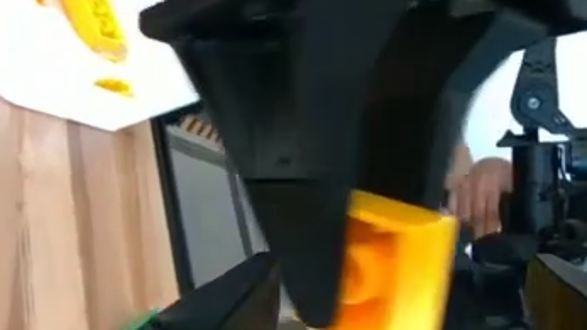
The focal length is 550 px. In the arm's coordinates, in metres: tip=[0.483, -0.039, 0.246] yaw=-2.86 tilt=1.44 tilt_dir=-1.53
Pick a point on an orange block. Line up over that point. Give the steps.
Orange block: pixel (400, 234)
Going straight down, the gripper lands at: (383, 294)
Error right in the image ≈ -0.007 m, after correcting for the viewing angle (in raw pixels, the point is right of the landing spot)
Error up in the image ≈ 0.007 m
Image right, in the arm's axes = (cos(yaw), sin(yaw)) = (cos(-2.86), sin(-2.86)) = (-0.961, -0.278)
Image up, in the arm's axes = (-sin(yaw), cos(yaw)) = (0.278, -0.961)
Move = error right · image right + error up · image up = -0.007 · (-0.961, -0.278) + 0.007 · (0.278, -0.961) = (0.009, -0.005) m
Target = tip + move = (0.483, -0.039) + (0.009, -0.005) = (0.492, -0.044) m
Distance to move = √(0.009² + (-0.005)²) = 0.010 m
Lined up to begin with (within 0.02 m)? 0.010 < 0.02, so yes
